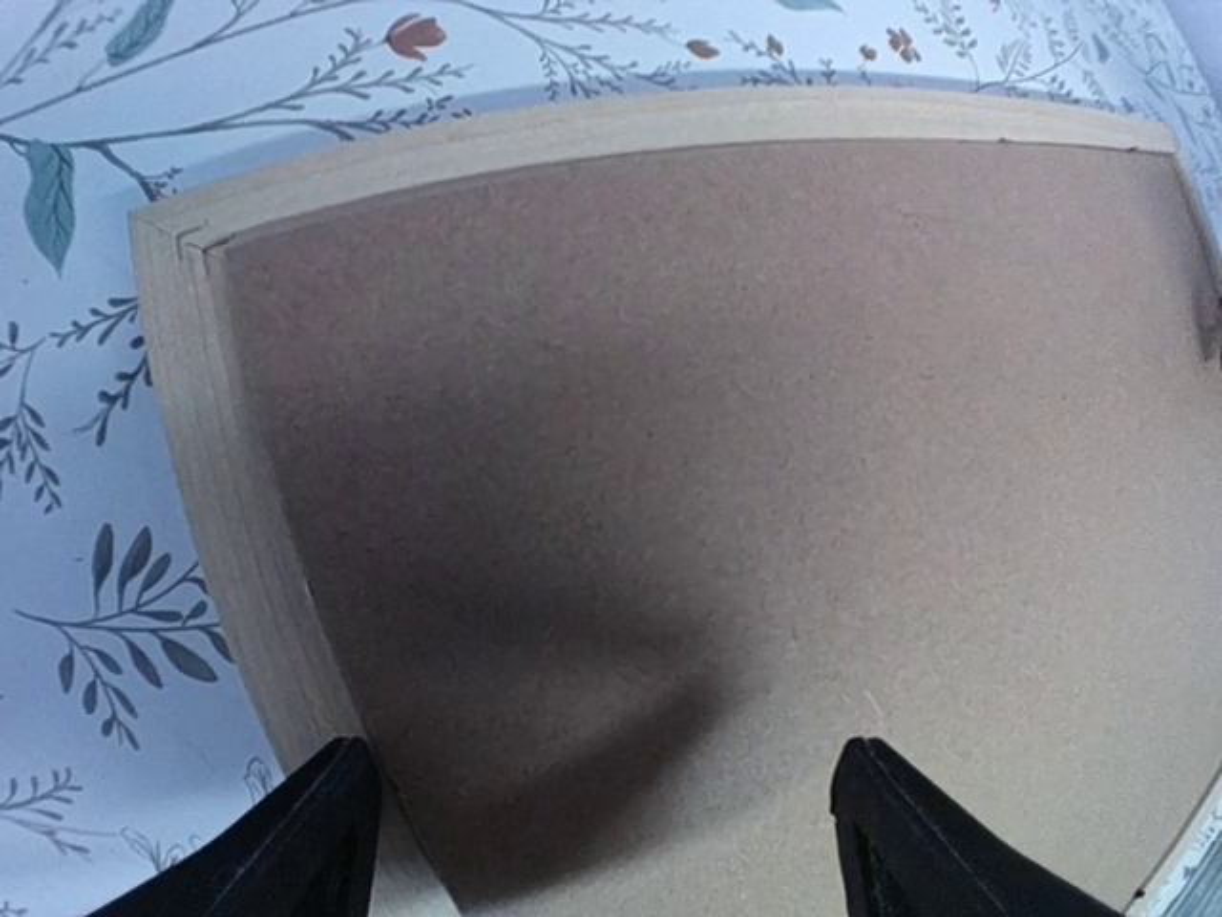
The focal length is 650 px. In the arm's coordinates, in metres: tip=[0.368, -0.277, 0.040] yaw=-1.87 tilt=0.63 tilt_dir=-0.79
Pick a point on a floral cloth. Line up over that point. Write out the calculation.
Floral cloth: pixel (134, 100)
Spot straight below the gripper: (570, 736)
Offset right in the image ≈ -0.106 m
Offset up in the image ≈ 0.139 m
Image right, in the arm's axes = (cos(yaw), sin(yaw)) = (cos(-1.87), sin(-1.87)) = (-0.295, -0.956)
Image up, in the arm's axes = (-sin(yaw), cos(yaw)) = (0.956, -0.295)
Move = offset right * image right + offset up * image up = -0.106 * (-0.295, -0.956) + 0.139 * (0.956, -0.295) = (0.164, 0.060) m
New position = tip + move = (0.368, -0.277) + (0.164, 0.060) = (0.532, -0.217) m
Distance to move = sqrt(0.164^2 + 0.060^2) = 0.175 m
Lined up before moving (within 0.02 m)? 0.175 >= 0.02, so no
